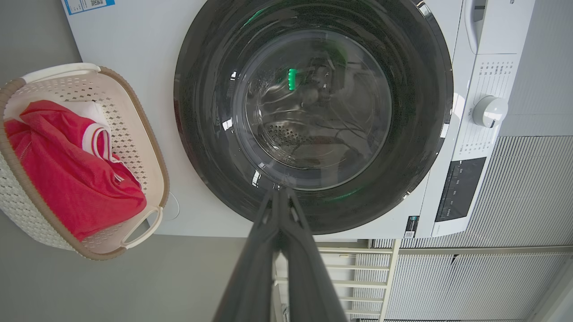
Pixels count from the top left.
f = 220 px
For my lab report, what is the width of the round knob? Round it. 5 cm
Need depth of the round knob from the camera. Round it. 34 cm
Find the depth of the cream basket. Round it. 42 cm
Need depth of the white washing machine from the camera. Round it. 38 cm
